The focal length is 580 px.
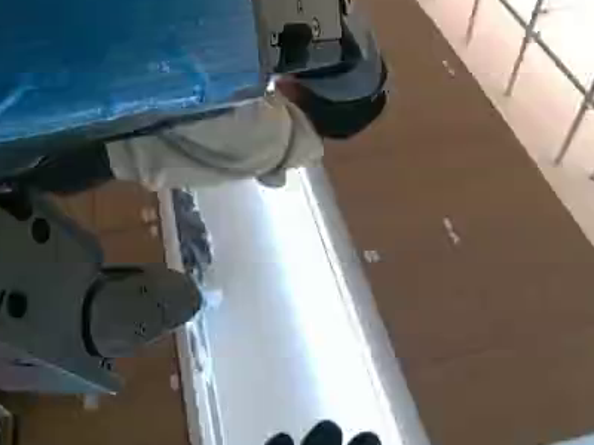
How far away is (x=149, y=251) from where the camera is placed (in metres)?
2.365

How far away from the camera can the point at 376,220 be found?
8.086 feet

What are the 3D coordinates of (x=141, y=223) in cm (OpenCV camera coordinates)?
(-66.0, 0.3, 245.2)

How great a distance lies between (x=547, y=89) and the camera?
3150mm

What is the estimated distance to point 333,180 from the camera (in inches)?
102.33

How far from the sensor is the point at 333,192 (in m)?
2.555

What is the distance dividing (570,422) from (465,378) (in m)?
0.350

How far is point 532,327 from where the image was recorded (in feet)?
7.043

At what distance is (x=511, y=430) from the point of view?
1.922 meters

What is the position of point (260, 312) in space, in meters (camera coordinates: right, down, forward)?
(-0.148, 0.361, 2.345)

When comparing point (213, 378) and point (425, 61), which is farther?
point (425, 61)

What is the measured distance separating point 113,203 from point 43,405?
900mm

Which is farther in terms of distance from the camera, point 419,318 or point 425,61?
point 425,61

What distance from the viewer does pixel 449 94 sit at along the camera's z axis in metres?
2.918

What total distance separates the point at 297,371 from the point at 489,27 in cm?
241.0

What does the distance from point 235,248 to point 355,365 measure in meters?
0.732

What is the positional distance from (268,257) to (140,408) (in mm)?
835

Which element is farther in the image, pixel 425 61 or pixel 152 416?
pixel 425 61

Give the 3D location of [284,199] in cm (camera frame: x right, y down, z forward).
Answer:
(-6.0, -10.6, 268.0)

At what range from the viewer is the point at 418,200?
251.7 cm

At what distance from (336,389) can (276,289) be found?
18.97 inches
